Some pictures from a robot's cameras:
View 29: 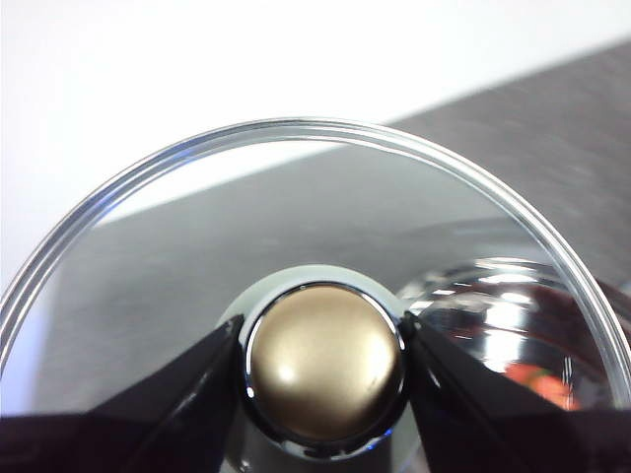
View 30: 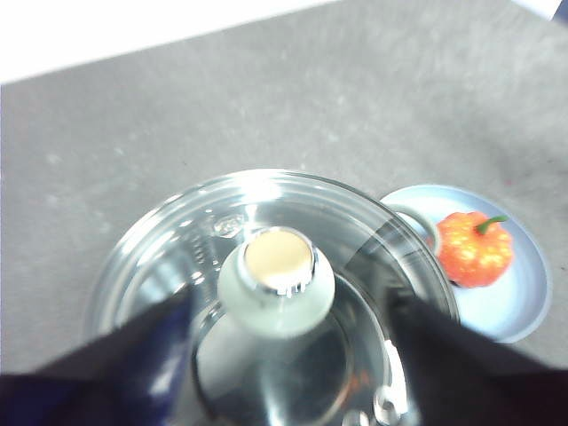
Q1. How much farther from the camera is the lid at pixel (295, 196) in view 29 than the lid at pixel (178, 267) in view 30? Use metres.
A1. 0.443

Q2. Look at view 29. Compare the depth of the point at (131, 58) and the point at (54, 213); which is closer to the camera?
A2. point at (131, 58)

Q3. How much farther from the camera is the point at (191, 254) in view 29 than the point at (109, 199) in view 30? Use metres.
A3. 0.235

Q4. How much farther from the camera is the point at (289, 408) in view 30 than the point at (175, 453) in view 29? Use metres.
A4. 0.227

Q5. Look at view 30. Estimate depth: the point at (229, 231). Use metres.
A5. 0.334

